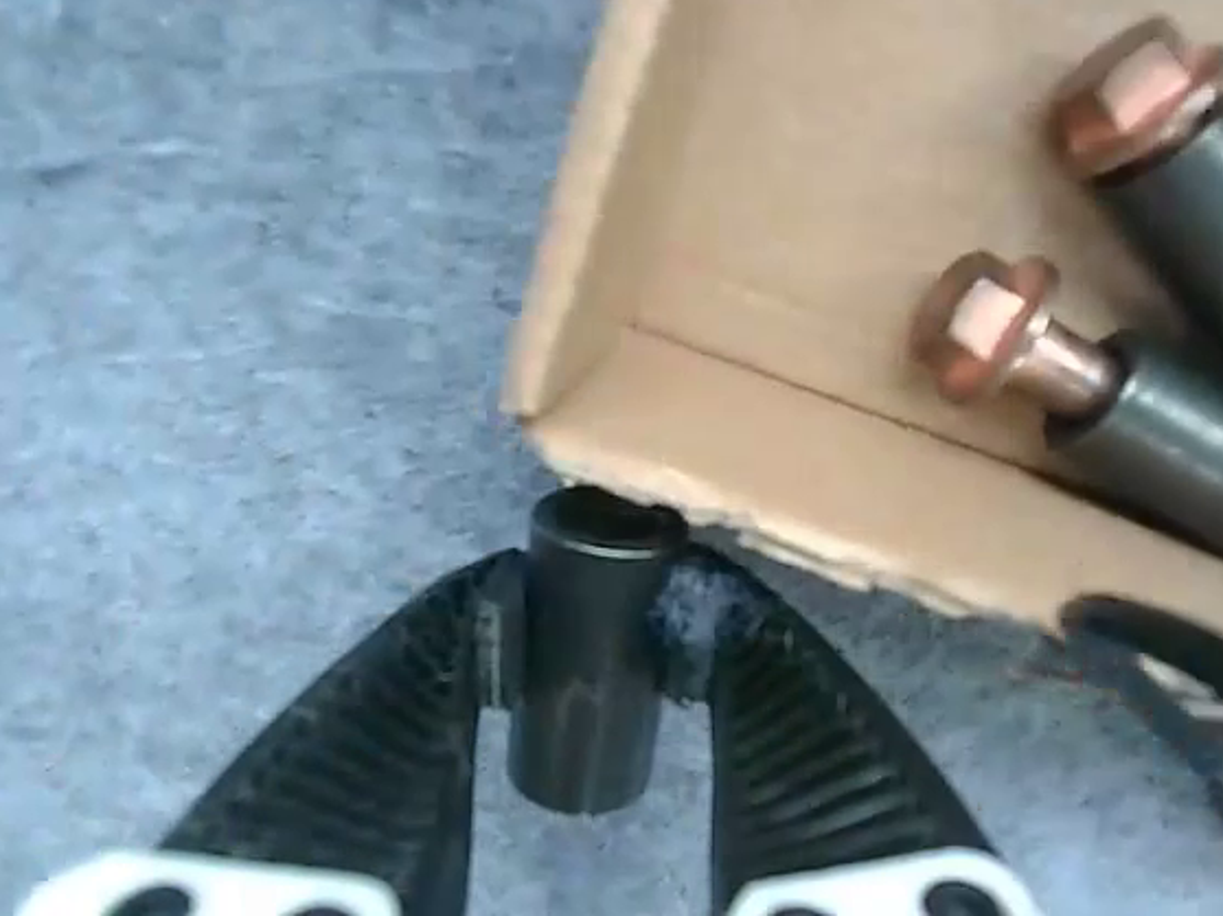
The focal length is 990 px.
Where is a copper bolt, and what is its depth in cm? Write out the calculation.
Position in the image: (985, 334)
Edges: (1012, 388), (1028, 258)
Size in the image = √((1028 − 1012)² + (388 − 258)²) = 131 px
Real size ≈ 1.6 cm
Depth = focal length × real size / size in the image = 990 × 1.6 / 131 = 12.1 cm
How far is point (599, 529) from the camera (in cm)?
10.9
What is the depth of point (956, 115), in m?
0.128
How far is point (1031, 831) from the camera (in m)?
0.155
